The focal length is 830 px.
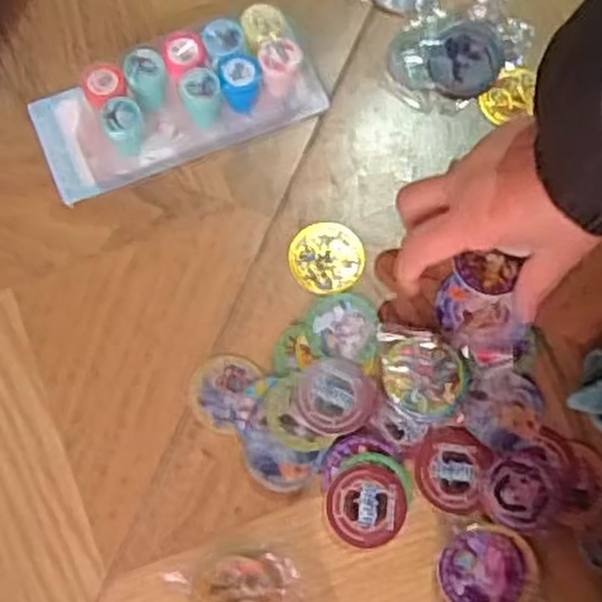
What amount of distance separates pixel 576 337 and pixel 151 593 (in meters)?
0.29

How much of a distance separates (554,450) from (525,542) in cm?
5.6

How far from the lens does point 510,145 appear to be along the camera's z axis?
433mm

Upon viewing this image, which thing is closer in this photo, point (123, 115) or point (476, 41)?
point (123, 115)

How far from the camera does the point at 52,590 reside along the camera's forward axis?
0.44 m

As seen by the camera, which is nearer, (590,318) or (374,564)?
(374,564)

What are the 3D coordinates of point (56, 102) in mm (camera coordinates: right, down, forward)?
(-158, -128, 532)

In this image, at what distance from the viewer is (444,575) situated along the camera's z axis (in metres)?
0.45

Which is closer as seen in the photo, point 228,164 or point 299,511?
point 299,511

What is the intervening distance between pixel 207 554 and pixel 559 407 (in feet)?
0.71

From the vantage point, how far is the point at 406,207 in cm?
46.6

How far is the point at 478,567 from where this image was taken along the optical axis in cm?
44.8

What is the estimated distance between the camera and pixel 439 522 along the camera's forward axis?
1.524 feet

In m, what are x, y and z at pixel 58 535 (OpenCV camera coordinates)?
(-0.134, 0.130, 0.450)

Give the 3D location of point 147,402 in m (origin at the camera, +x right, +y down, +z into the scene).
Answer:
(-0.089, 0.059, 0.476)

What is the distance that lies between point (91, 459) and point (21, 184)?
179 mm

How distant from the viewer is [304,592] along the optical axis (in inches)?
17.59

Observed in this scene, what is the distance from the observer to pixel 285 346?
487 mm

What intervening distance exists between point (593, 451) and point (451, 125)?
218 mm

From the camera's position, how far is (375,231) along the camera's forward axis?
0.52m

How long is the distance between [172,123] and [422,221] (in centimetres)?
17.8
